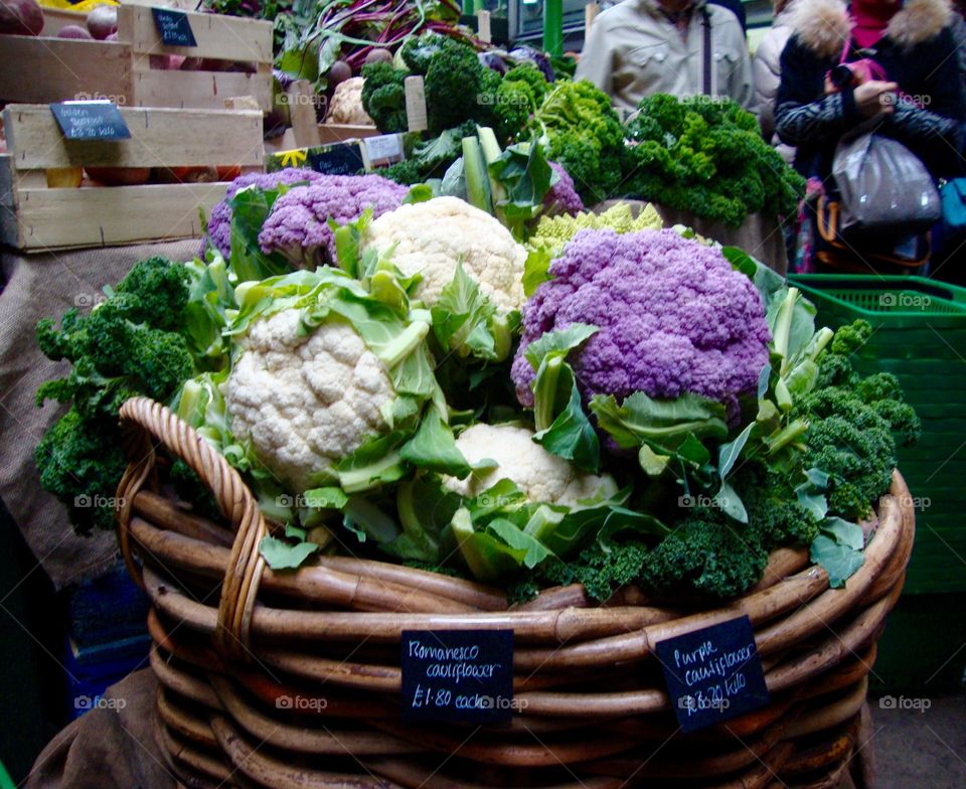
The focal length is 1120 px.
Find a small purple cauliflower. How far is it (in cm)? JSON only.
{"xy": [651, 318], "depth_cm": 86.5}
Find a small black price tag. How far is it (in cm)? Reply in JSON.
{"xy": [713, 673], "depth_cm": 75.0}
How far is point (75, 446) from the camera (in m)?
0.918
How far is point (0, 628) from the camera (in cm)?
117.6
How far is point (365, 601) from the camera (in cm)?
76.0
